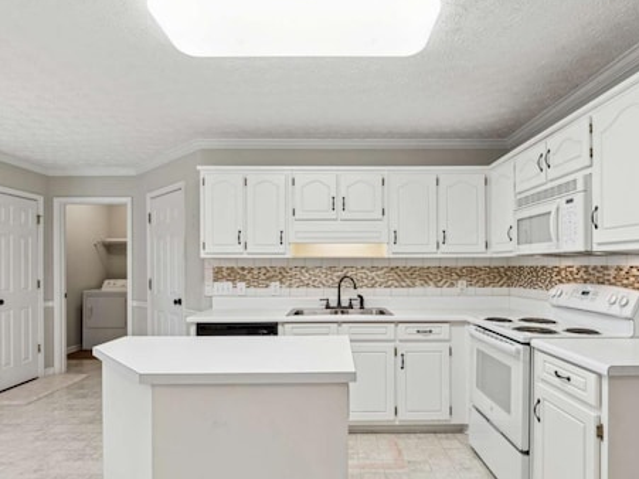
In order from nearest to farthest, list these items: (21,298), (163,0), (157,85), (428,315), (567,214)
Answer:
1. (163,0)
2. (567,214)
3. (157,85)
4. (428,315)
5. (21,298)

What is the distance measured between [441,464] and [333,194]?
217cm

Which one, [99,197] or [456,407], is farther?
[99,197]

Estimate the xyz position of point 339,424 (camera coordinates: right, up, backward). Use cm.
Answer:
(7, -67, -164)

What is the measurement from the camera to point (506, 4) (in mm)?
2036

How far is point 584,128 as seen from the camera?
232 centimetres

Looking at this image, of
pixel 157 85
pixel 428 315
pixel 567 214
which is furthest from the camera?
pixel 428 315

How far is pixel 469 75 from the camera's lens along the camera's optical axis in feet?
9.15

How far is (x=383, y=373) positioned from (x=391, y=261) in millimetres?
1071

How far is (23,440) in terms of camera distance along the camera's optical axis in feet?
11.3

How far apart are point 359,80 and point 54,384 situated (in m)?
4.51

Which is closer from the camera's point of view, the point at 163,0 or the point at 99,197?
the point at 163,0

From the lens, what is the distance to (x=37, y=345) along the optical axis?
5311 mm

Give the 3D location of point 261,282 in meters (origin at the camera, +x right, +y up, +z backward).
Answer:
(-0.52, -0.40, -4.18)

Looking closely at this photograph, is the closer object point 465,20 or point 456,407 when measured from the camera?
point 465,20

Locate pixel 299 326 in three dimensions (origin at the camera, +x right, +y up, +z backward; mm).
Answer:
(-146, -666, -3488)

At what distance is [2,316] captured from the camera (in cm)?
479

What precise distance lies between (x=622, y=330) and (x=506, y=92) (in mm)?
1654

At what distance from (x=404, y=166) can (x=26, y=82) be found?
2787mm

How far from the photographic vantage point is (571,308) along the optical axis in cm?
288

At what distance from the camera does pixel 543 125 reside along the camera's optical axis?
352 cm

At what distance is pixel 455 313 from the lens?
3.79m

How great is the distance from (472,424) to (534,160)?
1.85 meters
